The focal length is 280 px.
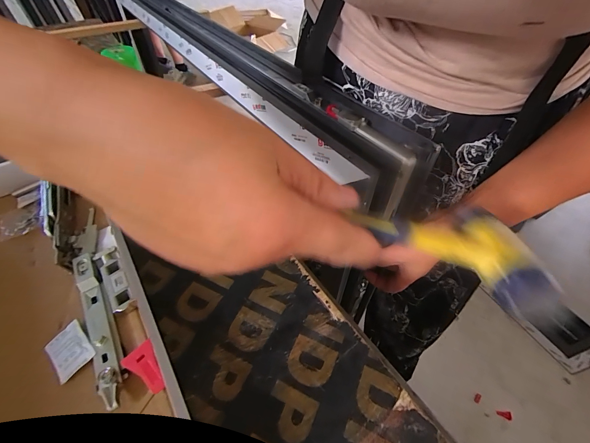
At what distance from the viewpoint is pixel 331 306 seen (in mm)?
235

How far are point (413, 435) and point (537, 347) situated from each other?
3.831 ft

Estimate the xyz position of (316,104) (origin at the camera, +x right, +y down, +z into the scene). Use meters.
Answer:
(0.027, -0.143, 0.342)

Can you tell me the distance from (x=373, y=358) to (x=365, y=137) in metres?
0.209

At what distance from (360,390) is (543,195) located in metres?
0.224

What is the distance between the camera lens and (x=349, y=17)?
0.264 meters

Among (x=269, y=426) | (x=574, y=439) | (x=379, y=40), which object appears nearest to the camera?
(x=269, y=426)

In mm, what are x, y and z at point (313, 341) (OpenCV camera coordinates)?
(14, 93, 217)

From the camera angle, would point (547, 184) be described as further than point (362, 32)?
No

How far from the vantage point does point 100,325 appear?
214 mm

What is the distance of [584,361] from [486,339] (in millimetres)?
253

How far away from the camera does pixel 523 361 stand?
3.178 ft

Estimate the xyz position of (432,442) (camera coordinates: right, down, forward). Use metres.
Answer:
(0.087, 0.139, 0.176)

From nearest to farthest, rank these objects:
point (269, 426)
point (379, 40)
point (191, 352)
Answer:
point (269, 426), point (191, 352), point (379, 40)

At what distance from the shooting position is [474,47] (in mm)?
223

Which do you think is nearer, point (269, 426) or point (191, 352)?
point (269, 426)

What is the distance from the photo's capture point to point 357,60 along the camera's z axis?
283 millimetres

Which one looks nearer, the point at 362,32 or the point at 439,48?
the point at 439,48

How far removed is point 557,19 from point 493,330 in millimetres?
1169

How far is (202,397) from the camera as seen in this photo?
0.629 feet

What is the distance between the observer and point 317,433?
17.8 cm

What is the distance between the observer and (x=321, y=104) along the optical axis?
1.123ft

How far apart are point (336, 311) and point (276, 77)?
0.326m
